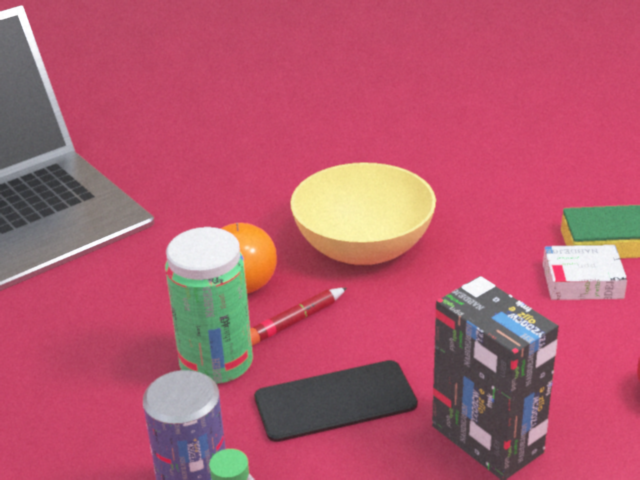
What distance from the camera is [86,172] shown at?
1.471 m

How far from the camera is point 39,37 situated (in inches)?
73.44

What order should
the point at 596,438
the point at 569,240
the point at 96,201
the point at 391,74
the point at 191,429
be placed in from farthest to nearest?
the point at 391,74 → the point at 96,201 → the point at 569,240 → the point at 596,438 → the point at 191,429

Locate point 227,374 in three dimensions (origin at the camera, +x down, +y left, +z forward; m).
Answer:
(0.138, 0.095, 1.124)

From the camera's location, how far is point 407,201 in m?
1.346

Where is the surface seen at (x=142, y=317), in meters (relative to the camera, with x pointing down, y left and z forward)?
(0.087, 0.200, 1.230)

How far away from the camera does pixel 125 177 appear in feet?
4.854

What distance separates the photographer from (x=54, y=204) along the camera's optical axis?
140.8cm

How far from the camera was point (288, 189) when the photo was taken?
1.440 metres

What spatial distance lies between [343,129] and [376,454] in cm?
63.5

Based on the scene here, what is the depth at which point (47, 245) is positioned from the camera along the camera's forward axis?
1.333 m

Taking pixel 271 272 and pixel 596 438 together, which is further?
pixel 271 272

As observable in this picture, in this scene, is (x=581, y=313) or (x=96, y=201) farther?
(x=96, y=201)

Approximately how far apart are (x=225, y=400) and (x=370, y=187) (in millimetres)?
377

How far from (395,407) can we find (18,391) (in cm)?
39.2

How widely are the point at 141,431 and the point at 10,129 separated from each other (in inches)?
22.38

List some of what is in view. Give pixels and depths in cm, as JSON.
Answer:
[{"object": "jar", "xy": [209, 303], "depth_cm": 106.7}, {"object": "phone", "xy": [334, 400], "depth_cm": 109.7}]

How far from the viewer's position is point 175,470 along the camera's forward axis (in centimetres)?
95.7
